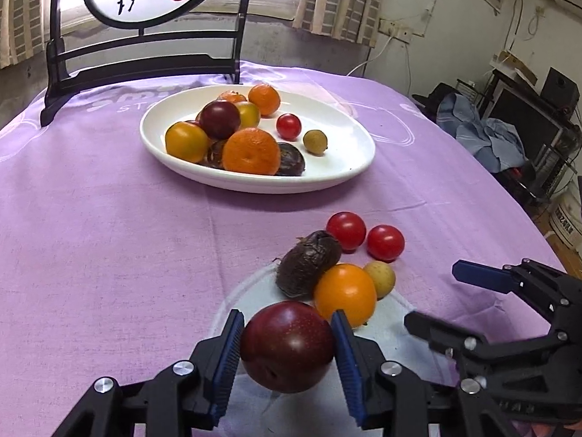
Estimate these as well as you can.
the dark red plum depth value (cm): 9.7
the dark red plum real width (cm): 3.7
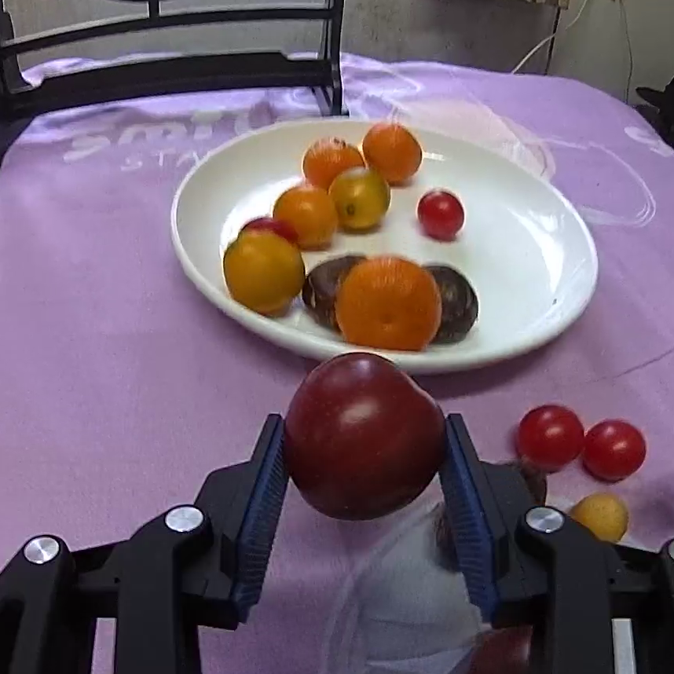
the dark red plum depth value (cm): 9.8
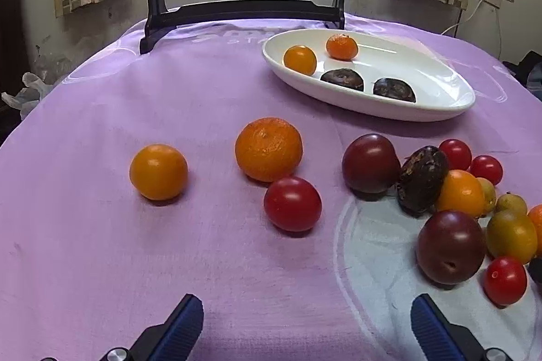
the mandarin depth value (cm): 16.8
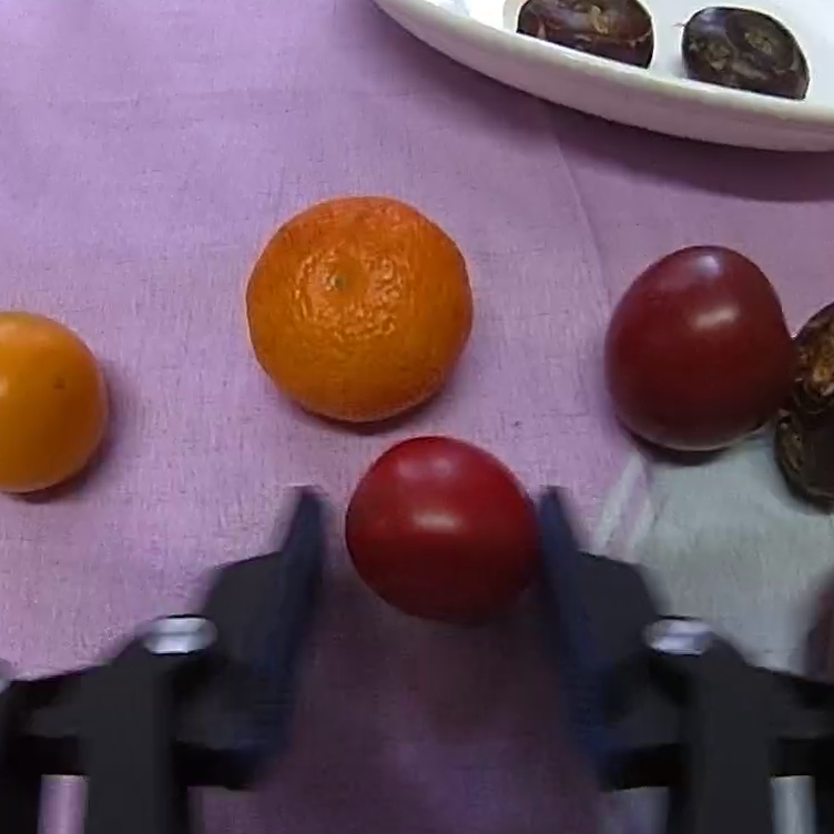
the mandarin depth value (cm): 12.0
